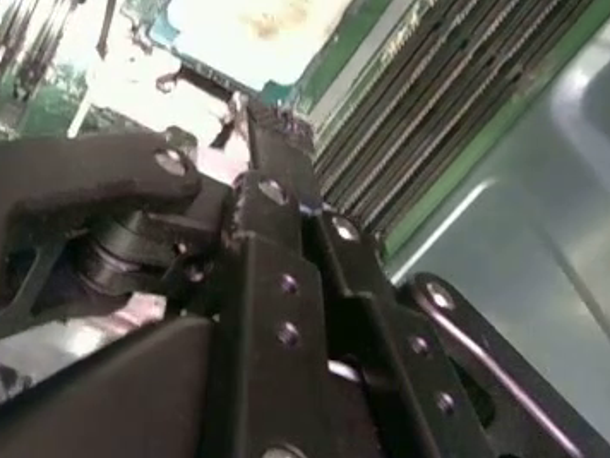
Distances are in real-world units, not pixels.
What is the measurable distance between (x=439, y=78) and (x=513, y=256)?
0.184 feet

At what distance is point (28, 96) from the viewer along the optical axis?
0.185 metres

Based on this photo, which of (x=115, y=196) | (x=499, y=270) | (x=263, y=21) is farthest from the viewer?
(x=499, y=270)

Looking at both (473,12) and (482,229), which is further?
(482,229)

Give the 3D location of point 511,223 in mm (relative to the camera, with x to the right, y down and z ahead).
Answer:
(60, -2, 209)

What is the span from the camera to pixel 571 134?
204 millimetres

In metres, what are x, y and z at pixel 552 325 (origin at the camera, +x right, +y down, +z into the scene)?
(0.061, 0.024, 0.181)

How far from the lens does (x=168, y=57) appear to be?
0.623 ft

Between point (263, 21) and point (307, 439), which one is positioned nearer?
point (307, 439)

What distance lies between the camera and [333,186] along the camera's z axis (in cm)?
22.7

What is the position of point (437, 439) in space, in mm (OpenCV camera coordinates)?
(15, 24, 81)

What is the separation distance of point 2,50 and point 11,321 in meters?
0.124

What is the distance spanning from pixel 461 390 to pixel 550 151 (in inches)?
5.13

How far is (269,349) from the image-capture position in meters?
0.079

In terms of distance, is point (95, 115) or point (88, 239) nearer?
point (88, 239)

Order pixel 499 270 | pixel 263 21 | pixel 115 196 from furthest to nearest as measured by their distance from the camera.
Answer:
pixel 499 270
pixel 263 21
pixel 115 196

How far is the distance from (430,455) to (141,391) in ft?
0.108

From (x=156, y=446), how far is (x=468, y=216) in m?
0.175

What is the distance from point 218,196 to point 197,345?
0.044 meters

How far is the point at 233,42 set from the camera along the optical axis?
0.618 feet

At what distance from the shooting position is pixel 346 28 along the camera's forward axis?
7.72 inches

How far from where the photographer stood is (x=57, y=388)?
0.219ft

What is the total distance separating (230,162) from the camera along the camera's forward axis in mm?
137
